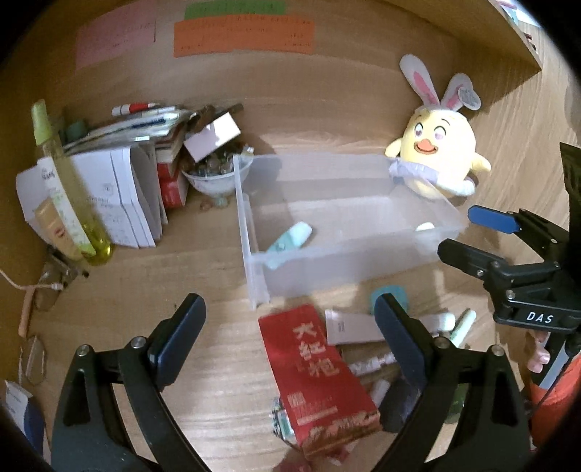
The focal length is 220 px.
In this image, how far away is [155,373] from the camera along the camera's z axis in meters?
0.06

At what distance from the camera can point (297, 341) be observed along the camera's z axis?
170 mm

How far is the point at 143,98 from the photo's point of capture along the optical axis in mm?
241

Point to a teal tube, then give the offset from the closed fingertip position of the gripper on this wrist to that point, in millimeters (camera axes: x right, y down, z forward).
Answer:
(291,240), offset (1, -29, 114)

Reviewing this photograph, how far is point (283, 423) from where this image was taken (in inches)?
4.72

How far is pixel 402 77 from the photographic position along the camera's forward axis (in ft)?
1.00

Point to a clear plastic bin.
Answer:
[242,203]

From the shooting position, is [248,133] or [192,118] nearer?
[192,118]

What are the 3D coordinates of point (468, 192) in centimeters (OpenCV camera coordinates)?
(30.1, -7.1, 28.2)

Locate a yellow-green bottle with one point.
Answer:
(69, 203)

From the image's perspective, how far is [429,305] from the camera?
8.38 inches

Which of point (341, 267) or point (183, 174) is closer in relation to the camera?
point (341, 267)

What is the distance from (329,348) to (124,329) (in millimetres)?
201

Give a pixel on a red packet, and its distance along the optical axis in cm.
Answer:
[316,374], 13.9 cm

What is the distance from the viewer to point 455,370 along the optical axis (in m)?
0.05

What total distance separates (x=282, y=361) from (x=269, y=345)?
0.02 metres

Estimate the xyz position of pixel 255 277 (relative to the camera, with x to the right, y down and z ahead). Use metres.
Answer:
(-0.026, 0.032, 0.165)

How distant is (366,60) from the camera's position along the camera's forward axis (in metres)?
0.28

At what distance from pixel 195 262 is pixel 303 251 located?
14.1 cm

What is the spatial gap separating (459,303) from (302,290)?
0.670ft

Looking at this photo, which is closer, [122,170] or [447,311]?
[122,170]
